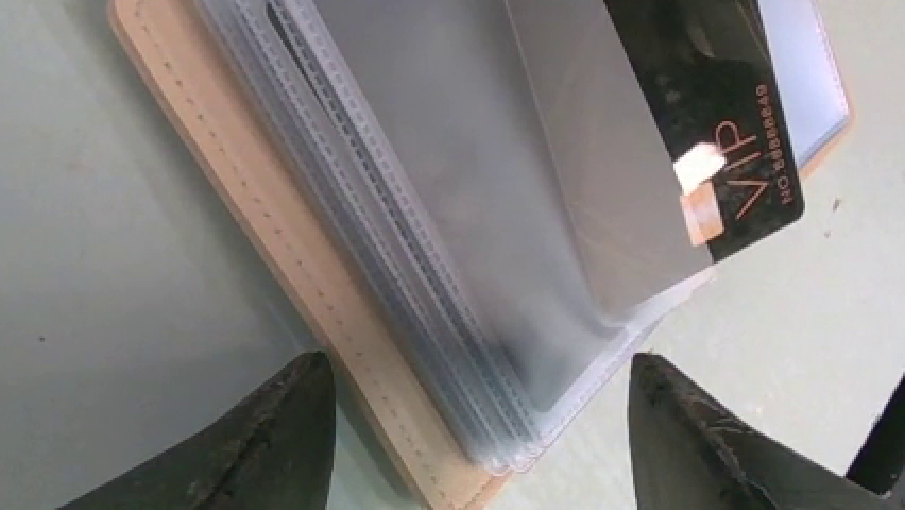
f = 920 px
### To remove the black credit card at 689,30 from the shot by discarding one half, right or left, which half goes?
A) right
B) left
A) right

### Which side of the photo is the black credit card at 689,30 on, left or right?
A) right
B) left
A) right

